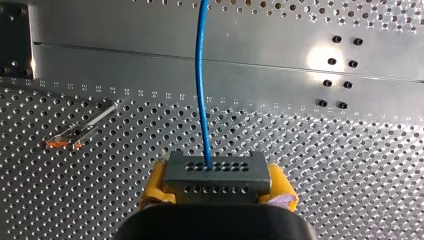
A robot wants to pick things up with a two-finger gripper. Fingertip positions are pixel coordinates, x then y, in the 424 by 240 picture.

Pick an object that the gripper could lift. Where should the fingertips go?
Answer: [[37, 121], [106, 153]]

